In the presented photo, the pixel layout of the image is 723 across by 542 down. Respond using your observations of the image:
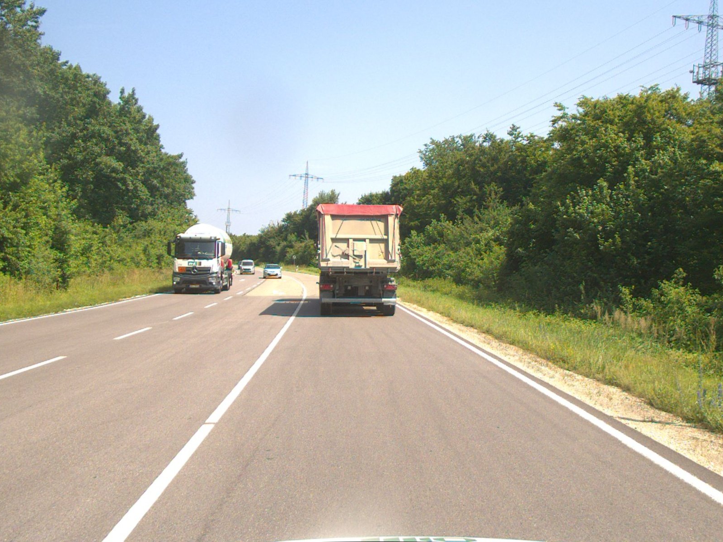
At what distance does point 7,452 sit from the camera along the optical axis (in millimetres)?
6054

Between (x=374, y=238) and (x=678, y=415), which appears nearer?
(x=678, y=415)

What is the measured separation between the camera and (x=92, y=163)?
62819 mm

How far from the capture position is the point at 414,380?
393 inches

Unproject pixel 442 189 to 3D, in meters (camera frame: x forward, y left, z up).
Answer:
(67.34, -7.47, 7.25)

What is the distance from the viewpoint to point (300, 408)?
315 inches

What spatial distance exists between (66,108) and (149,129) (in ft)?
28.8

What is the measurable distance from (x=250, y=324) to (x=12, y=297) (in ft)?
39.9

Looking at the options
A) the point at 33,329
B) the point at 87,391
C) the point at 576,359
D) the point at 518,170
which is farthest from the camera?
the point at 518,170

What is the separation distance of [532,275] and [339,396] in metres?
22.4

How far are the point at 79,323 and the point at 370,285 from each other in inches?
336

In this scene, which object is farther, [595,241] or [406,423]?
[595,241]

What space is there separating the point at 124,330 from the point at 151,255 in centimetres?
4523

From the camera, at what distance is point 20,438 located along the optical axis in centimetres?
645

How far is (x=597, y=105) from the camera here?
30.8 metres

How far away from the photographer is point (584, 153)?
28258 mm

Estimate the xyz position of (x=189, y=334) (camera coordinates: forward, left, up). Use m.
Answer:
(16.59, 3.88, -1.36)

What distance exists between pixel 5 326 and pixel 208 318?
17.5 ft

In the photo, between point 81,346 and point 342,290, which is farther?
point 342,290

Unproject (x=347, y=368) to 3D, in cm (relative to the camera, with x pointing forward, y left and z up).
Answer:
(1124, 21, -143)

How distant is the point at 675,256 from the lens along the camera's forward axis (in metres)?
24.9

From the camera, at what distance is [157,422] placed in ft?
23.7

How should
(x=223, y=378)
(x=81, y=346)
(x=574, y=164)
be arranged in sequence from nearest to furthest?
(x=223, y=378)
(x=81, y=346)
(x=574, y=164)
